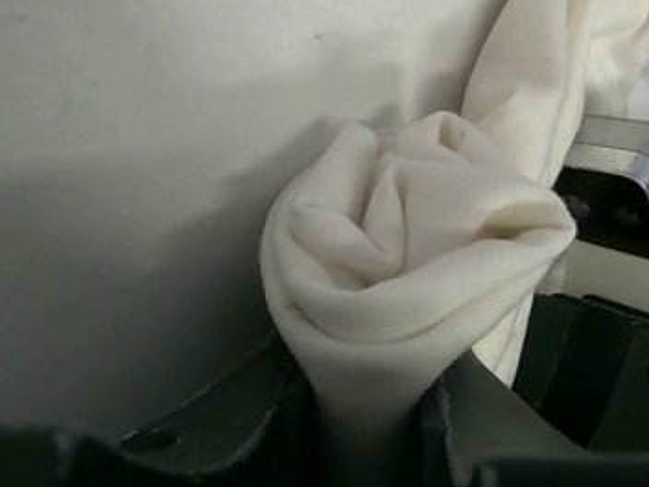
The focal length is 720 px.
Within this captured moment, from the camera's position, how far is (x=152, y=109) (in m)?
0.108

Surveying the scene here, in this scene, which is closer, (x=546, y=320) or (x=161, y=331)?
(x=161, y=331)

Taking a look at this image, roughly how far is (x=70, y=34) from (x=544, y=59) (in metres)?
0.116

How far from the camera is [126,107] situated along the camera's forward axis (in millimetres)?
104

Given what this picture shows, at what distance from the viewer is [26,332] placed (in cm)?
10.3

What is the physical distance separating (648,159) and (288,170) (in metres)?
0.110

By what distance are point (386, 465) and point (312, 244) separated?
0.036 metres

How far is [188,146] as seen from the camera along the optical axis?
4.55 inches

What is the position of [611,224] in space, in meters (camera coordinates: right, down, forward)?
(0.087, -0.006, 0.211)

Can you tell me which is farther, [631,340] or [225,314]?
[631,340]

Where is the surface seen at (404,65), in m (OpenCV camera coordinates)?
(0.018, -0.039, 0.156)

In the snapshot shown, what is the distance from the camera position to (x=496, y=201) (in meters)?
0.120

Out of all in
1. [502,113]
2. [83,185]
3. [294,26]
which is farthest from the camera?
[502,113]

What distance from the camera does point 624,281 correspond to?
21.9 cm

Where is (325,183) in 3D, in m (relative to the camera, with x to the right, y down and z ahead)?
(0.000, -0.010, 0.125)

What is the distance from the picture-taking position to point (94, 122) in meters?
0.101

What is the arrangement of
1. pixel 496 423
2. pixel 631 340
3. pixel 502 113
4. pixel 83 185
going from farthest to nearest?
pixel 631 340, pixel 502 113, pixel 83 185, pixel 496 423

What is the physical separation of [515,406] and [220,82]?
0.222ft

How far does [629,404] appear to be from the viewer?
0.633 ft

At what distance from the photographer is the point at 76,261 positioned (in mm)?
106

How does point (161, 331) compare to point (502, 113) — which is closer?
point (161, 331)

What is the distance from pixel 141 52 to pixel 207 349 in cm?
5.4

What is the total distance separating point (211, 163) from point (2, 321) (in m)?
0.039
